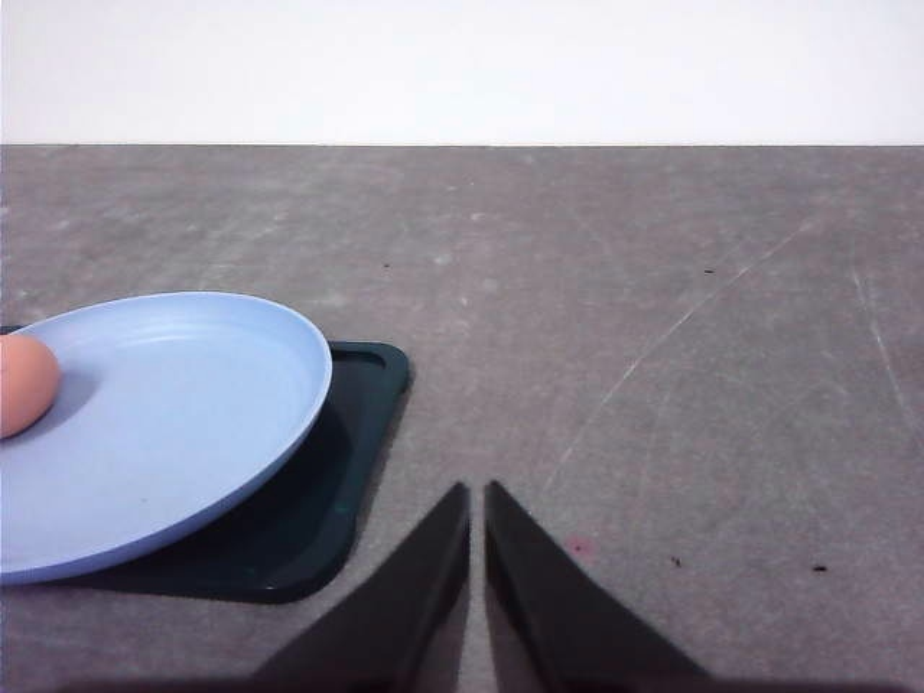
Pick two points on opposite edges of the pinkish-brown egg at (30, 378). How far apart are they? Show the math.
Real size: about 4.5 cm
Opposite edges: (30, 337), (30, 425)
Size in pixels = 425 - 337 = 88 px
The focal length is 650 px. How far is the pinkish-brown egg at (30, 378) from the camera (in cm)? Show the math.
Depth = focal length * real size / size in pixels = 650 * 4.5 / 88 = 33.2 cm
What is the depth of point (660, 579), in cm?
24.6
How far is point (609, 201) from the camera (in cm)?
56.8
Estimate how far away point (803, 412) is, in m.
0.324
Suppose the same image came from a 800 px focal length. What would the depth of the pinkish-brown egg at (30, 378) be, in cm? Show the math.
Depth = focal length * real size / size in pixels = 800 * 4.5 / 88 = 40.9 cm
